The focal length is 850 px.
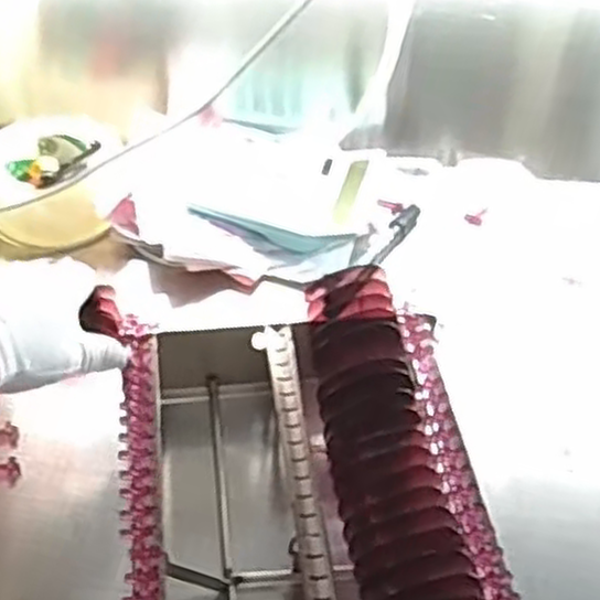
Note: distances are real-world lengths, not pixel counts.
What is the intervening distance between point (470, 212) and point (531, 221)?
0.165ft

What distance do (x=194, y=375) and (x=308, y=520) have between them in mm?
166

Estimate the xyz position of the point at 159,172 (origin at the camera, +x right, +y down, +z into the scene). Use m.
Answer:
(-0.117, -0.104, 0.706)

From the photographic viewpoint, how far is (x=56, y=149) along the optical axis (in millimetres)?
744

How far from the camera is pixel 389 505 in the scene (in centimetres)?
42.6

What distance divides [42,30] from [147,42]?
0.106m

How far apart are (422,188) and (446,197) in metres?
0.021

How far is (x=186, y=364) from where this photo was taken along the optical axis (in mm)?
580

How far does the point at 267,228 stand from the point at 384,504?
31.7 centimetres

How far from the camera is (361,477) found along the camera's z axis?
44.2cm

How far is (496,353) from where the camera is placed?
639mm

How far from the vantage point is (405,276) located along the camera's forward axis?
0.688 meters

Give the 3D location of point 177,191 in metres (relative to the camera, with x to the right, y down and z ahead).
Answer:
(-0.102, -0.087, 0.697)

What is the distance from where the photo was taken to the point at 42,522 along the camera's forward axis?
60.5 cm

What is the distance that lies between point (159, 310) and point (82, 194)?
0.112m

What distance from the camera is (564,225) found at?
750mm

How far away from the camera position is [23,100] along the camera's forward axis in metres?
0.802

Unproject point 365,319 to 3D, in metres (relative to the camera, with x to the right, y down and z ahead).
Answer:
(0.037, 0.013, 0.510)
